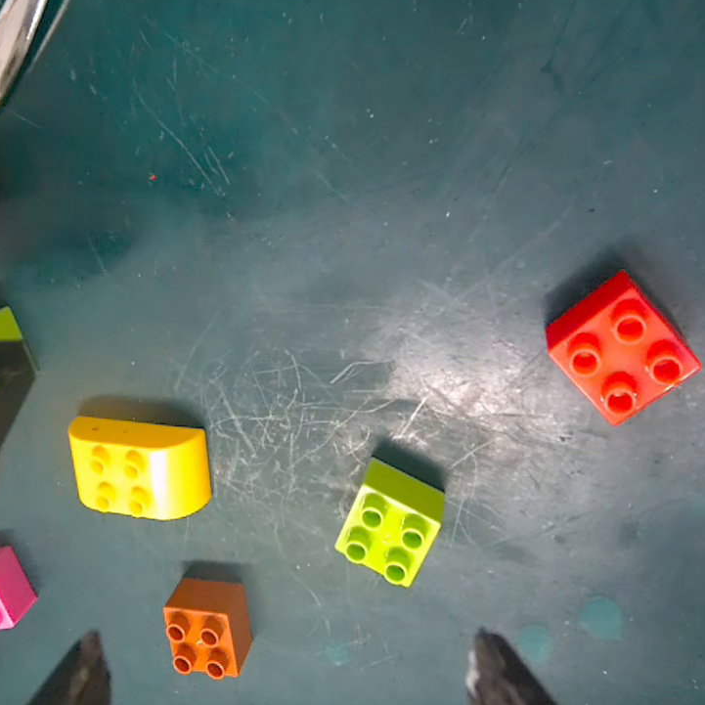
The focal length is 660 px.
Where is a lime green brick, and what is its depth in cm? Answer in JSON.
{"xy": [396, 517], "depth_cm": 24.2}
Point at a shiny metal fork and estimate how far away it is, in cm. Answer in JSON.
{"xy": [24, 4], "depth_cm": 24.4}
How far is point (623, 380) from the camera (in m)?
0.202
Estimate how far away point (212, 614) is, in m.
0.284
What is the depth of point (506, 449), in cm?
24.0
